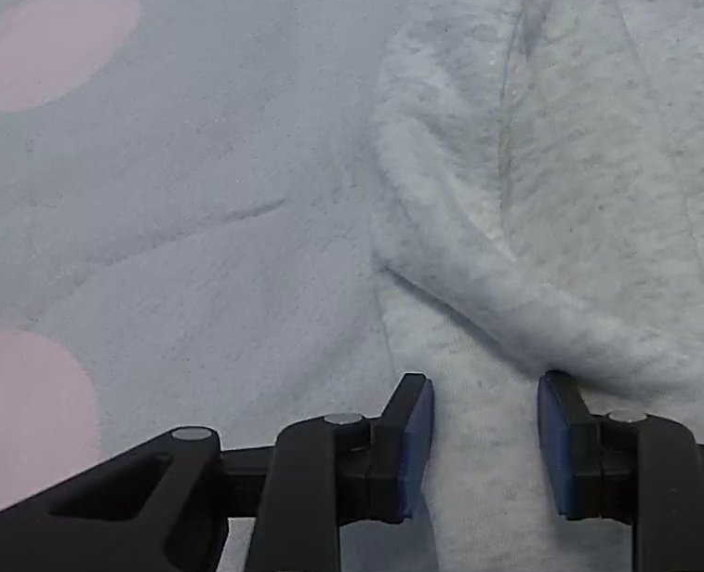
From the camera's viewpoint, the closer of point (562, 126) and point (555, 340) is point (555, 340).
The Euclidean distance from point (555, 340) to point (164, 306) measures 10.9 cm.
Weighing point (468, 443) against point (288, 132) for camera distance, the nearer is point (468, 443).
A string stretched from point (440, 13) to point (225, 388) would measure 11.5 cm.
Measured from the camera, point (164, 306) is 19.3 cm away.
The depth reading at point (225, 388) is 18.4 cm.
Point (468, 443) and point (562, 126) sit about 8.5 cm from each other.
